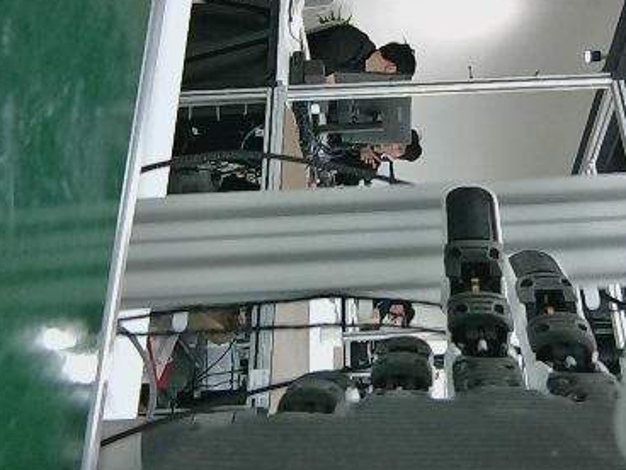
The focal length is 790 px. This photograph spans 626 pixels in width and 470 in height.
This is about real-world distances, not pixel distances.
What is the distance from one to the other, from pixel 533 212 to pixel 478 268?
305 millimetres

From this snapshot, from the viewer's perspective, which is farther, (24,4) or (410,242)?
(410,242)

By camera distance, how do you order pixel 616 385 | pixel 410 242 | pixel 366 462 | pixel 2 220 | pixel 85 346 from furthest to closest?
pixel 410 242
pixel 85 346
pixel 2 220
pixel 616 385
pixel 366 462

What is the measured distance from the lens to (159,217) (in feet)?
1.544

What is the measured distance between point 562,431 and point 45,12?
0.221m

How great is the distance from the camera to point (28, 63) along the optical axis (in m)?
0.243

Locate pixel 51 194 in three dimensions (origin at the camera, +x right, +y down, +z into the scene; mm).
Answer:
(-84, -13, 265)

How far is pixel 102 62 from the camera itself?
0.998 feet

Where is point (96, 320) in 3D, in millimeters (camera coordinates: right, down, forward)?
(-80, 32, 308)

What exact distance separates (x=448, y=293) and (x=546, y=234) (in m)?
0.306

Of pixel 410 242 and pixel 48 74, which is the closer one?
pixel 48 74

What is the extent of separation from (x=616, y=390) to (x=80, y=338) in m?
0.189

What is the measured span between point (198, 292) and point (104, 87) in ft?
0.574

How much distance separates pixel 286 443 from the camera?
0.298 ft

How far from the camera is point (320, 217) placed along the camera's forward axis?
1.519 ft

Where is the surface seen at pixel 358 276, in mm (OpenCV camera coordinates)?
(26, 24, 457)

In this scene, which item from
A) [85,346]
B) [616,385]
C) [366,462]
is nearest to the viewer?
[366,462]

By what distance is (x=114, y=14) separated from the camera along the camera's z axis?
31.6 centimetres

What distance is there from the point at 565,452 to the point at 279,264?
374 mm

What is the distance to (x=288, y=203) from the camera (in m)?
0.469

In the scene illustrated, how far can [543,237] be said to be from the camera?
20.28 inches

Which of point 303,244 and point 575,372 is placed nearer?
point 575,372

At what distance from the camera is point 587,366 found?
0.204m
